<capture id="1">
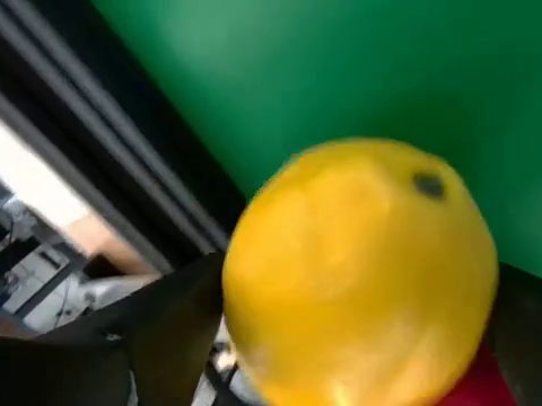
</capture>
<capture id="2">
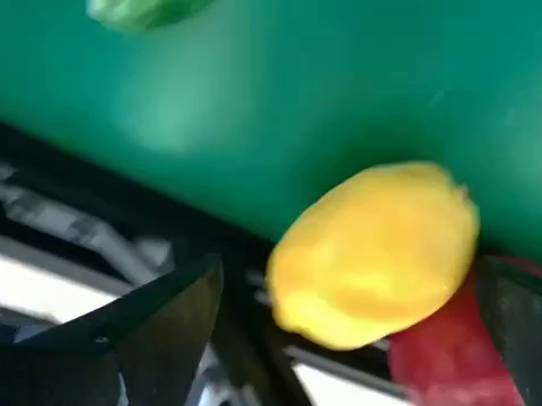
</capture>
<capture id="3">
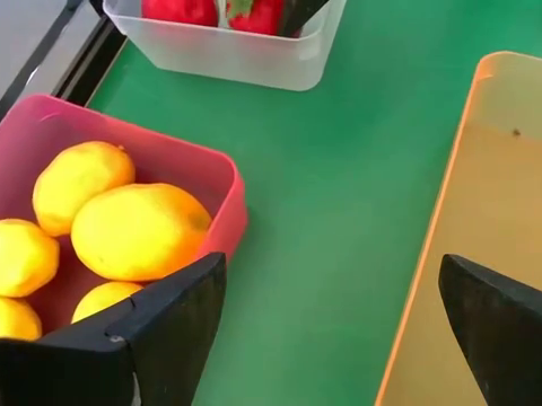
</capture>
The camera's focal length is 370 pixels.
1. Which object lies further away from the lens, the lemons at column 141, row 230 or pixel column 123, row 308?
the lemons at column 141, row 230
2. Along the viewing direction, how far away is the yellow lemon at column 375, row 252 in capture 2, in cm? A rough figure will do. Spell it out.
ten centimetres
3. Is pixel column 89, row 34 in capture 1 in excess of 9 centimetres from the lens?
yes
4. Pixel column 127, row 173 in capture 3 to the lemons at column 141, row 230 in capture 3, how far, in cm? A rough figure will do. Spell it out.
seven centimetres
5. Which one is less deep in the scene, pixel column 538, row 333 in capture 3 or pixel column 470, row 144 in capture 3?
pixel column 538, row 333 in capture 3
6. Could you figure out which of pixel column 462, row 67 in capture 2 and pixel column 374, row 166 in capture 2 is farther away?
pixel column 374, row 166 in capture 2
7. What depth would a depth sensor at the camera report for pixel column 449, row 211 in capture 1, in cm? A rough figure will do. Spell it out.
seven centimetres
